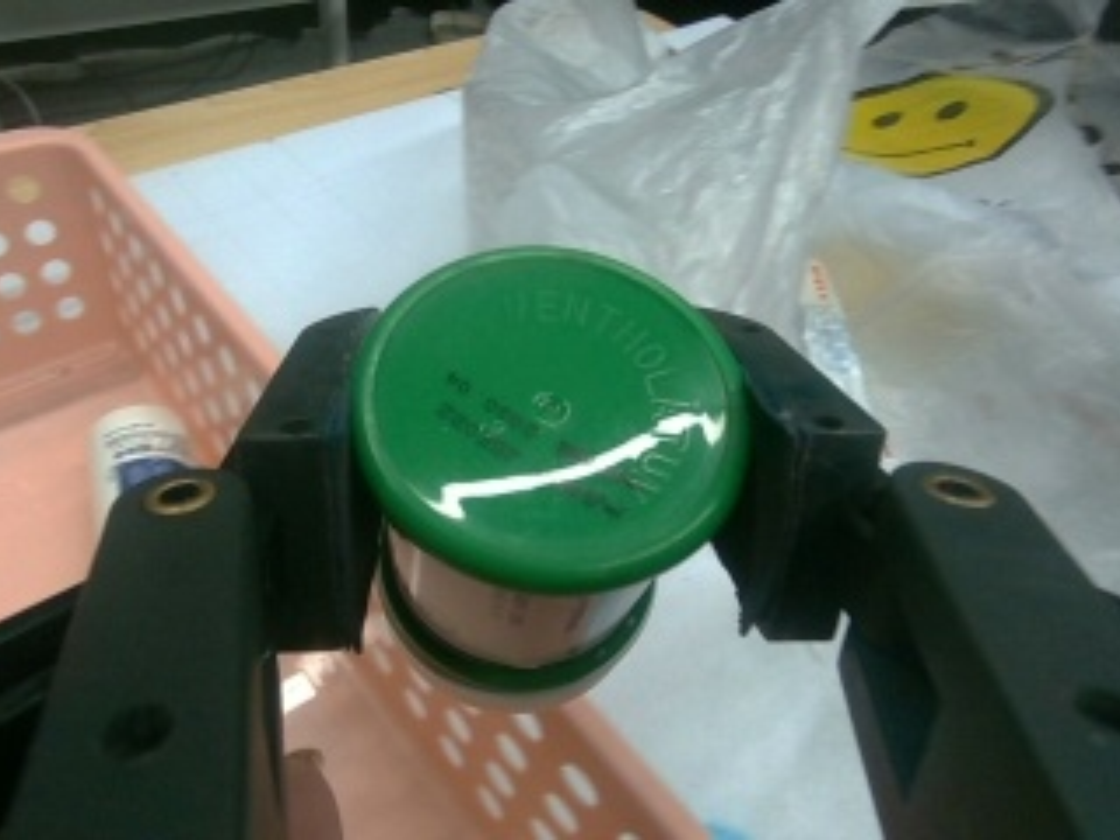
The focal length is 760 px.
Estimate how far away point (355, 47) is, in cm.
192.8
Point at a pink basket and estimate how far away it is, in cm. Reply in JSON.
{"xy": [43, 316], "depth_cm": 26.8}
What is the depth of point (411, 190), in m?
0.389
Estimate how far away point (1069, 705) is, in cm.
4.5
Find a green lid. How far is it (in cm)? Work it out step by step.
Pixel: (547, 418)
Endpoints: (355, 421), (743, 421)
Apparent size = 743 - 355 = 388 px
Real size ~ 3.6 cm
Distance from the camera = focal length * real size / apparent size = 760 * 3.6 / 388 = 7.1 cm
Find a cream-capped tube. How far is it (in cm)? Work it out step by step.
Pixel: (138, 442)
Endpoints: (92, 480), (178, 418)
Apparent size = sqrt((178 - 92)**2 + (480 - 418)**2) = 106 px
Real size ~ 3.0 cm
Distance from the camera = focal length * real size / apparent size = 760 * 3.0 / 106 = 21.5 cm
